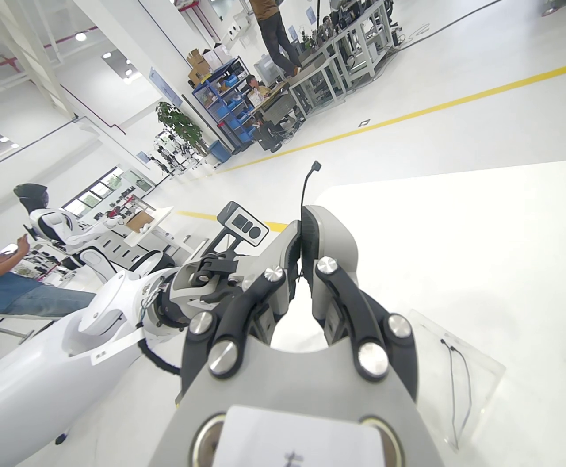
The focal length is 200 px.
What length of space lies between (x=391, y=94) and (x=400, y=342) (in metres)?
3.192

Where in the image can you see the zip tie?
(316, 167)

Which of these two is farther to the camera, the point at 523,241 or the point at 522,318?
the point at 523,241

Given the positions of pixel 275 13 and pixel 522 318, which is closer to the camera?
pixel 522 318

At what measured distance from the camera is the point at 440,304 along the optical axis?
0.912ft

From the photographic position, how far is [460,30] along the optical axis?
267.4 cm

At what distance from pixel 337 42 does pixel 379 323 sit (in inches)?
169.75

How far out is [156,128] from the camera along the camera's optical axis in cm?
577.0

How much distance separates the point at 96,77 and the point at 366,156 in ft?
23.829

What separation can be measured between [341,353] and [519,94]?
87.95 inches

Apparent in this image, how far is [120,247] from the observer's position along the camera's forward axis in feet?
8.848

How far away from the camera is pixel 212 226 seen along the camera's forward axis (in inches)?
108.46

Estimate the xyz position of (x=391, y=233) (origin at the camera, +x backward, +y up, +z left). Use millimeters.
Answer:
(-398, -31, -186)

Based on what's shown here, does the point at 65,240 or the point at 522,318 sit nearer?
the point at 522,318

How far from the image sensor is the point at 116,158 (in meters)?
5.488

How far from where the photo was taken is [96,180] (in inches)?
205.75

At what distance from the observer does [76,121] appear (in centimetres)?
503.2

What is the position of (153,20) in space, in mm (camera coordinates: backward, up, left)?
(-3734, 3761, 2782)
